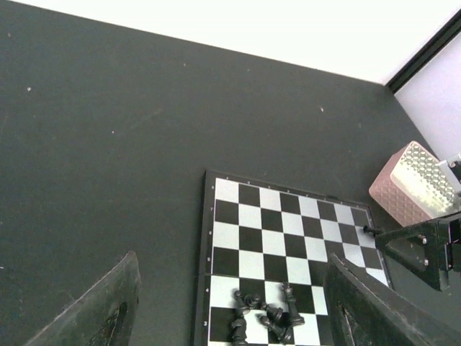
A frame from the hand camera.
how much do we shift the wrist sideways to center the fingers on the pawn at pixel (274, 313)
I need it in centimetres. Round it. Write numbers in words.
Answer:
Right: four centimetres
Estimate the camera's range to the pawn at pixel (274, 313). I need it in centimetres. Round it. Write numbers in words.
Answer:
Thirty centimetres
